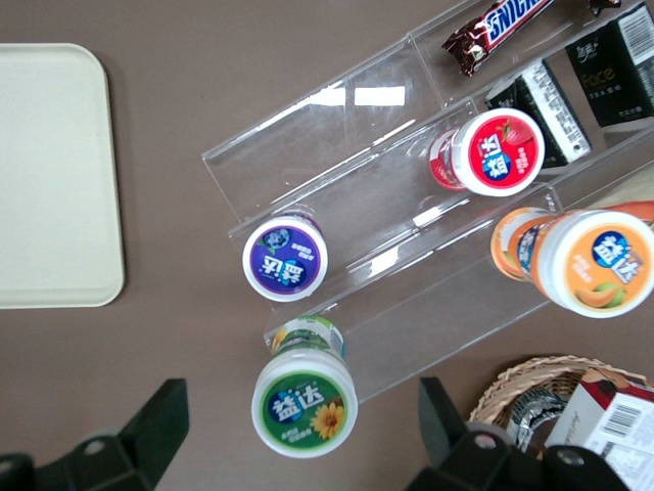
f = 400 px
the spot at pixel column 68, row 159 depth estimate:
40 centimetres
lens-to-spot at pixel column 518, row 472 distance:
9 centimetres
estimated depth of the spot at pixel column 249, row 54:
39 centimetres
